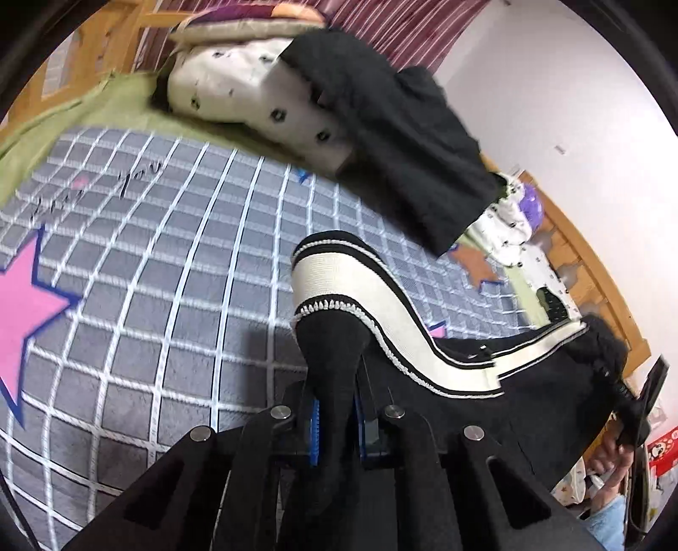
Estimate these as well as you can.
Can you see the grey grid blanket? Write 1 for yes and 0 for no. 1
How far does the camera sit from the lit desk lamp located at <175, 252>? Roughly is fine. This photo doesn't show any lit desk lamp.
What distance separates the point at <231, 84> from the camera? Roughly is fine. 0.30 meters.
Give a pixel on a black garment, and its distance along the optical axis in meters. <394, 140>, 0.36 meters
